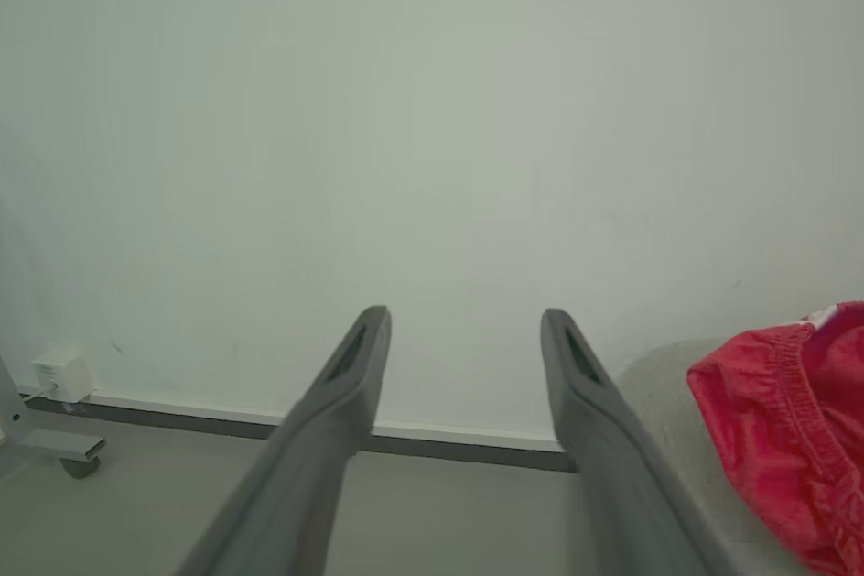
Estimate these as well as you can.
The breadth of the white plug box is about 10.0 centimeters.
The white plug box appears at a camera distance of 84.7 centimeters.
